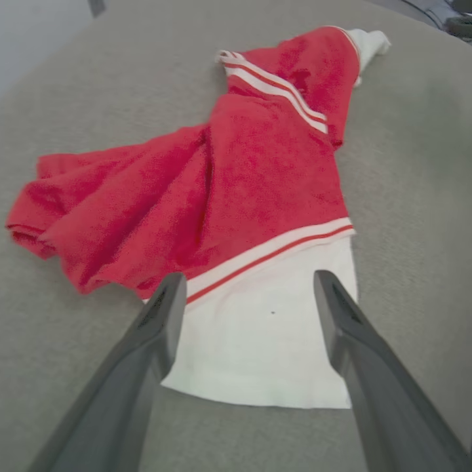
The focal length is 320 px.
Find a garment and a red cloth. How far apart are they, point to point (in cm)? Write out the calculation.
Garment: at (211, 204), depth ≈ 22.7 cm
Red cloth: at (147, 210), depth ≈ 22.3 cm
Difference in the image plane ≈ 4.4 cm
Depth difference = 22.7 − 22.3 = 0.4 cm
Straight-line distance = √(difference in the image plane² + depth difference²) = √(4.4² + 0.4²) = 4.4 cm
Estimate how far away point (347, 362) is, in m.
0.073
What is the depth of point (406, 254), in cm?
26.0
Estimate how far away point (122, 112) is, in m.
0.310
